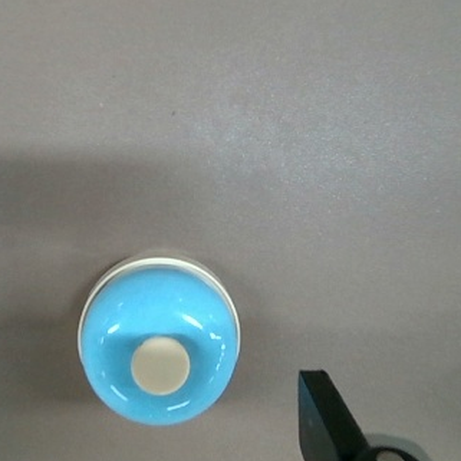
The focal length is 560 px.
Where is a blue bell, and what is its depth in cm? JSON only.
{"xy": [160, 339], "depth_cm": 18.7}
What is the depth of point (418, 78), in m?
0.227
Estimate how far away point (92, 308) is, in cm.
20.5
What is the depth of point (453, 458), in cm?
23.2
